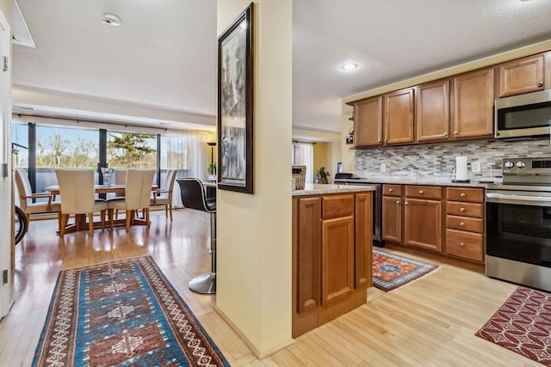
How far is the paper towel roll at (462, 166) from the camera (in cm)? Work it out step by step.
Edge pixels: (460, 155), (462, 181)
True span ≈ 28.8 cm
Span in pixels = sqrt((462 - 460)^2 + (181 - 155)^2) = 26 px
Focal length ≈ 270 px
Distance = focal length * true span / span in pixels = 270 * 28.8 / 26 = 299.1 cm
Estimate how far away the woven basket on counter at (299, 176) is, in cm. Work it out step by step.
Edge pixels: (299, 165), (299, 189)
True span ≈ 17.2 cm
Span in pixels = 189 - 165 = 24 px
Distance = focal length * true span / span in pixels = 270 * 17.2 / 24 = 193.5 cm
